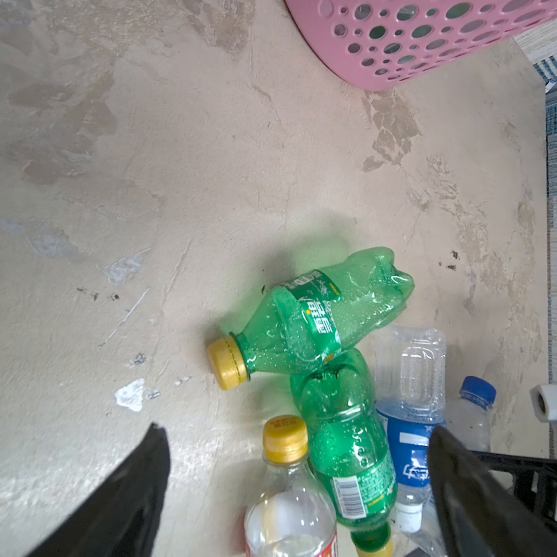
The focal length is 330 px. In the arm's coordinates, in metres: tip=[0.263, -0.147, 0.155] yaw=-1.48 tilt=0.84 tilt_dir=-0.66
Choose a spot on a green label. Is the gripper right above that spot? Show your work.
Green label: pixel (311, 288)
Going straight down, the gripper lands at: (157, 363)
Offset right in the image: about 0.085 m
Offset up in the image: about 0.042 m
Image right, in the arm's axes = (cos(yaw), sin(yaw)) = (cos(-1.48), sin(-1.48)) = (0.091, -0.996)
Image up, in the arm's axes = (-sin(yaw), cos(yaw)) = (0.996, 0.091)
Move = offset right * image right + offset up * image up = 0.085 * (0.091, -0.996) + 0.042 * (0.996, 0.091) = (0.050, -0.081) m
Target = tip + move = (0.263, -0.147) + (0.050, -0.081) = (0.313, -0.228) m
Distance to move = sqrt(0.050^2 + (-0.081)^2) = 0.095 m
Lined up (within 0.02 m)? 0.095 >= 0.02, so no
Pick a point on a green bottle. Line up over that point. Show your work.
Green bottle: pixel (334, 392)
Going straight down, the gripper lands at: (157, 363)
Offset right in the image: about 0.104 m
Offset up in the image: about -0.025 m
Image right, in the arm's axes = (cos(yaw), sin(yaw)) = (cos(-1.48), sin(-1.48)) = (0.091, -0.996)
Image up, in the arm's axes = (-sin(yaw), cos(yaw)) = (0.996, 0.091)
Move = offset right * image right + offset up * image up = 0.104 * (0.091, -0.996) + (-0.025) * (0.996, 0.091) = (-0.015, -0.106) m
Target = tip + move = (0.263, -0.147) + (-0.015, -0.106) = (0.248, -0.253) m
Distance to move = sqrt((-0.015)^2 + (-0.106)^2) = 0.107 m
Lined up already (within 0.02 m)? 0.107 >= 0.02, so no
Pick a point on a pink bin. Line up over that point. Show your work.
Pink bin: pixel (383, 23)
Going straight down, the gripper lands at: (157, 363)
Offset right in the image: about 0.126 m
Offset up in the image: about 0.225 m
Image right, in the arm's axes = (cos(yaw), sin(yaw)) = (cos(-1.48), sin(-1.48)) = (0.091, -0.996)
Image up, in the arm's axes = (-sin(yaw), cos(yaw)) = (0.996, 0.091)
Move = offset right * image right + offset up * image up = 0.126 * (0.091, -0.996) + 0.225 * (0.996, 0.091) = (0.236, -0.105) m
Target = tip + move = (0.263, -0.147) + (0.236, -0.105) = (0.499, -0.252) m
Distance to move = sqrt(0.236^2 + (-0.105)^2) = 0.258 m
Lined up already (within 0.02 m)? 0.258 >= 0.02, so no
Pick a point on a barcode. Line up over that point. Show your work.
Barcode: pixel (344, 484)
Going straight down, the gripper lands at: (157, 363)
Offset right in the image: about 0.114 m
Offset up in the image: about -0.084 m
Image right, in the arm's axes = (cos(yaw), sin(yaw)) = (cos(-1.48), sin(-1.48)) = (0.091, -0.996)
Image up, in the arm's axes = (-sin(yaw), cos(yaw)) = (0.996, 0.091)
Move = offset right * image right + offset up * image up = 0.114 * (0.091, -0.996) + (-0.084) * (0.996, 0.091) = (-0.073, -0.121) m
Target = tip + move = (0.263, -0.147) + (-0.073, -0.121) = (0.190, -0.268) m
Distance to move = sqrt((-0.073)^2 + (-0.121)^2) = 0.141 m
Lined up already (within 0.02 m)? 0.141 >= 0.02, so no
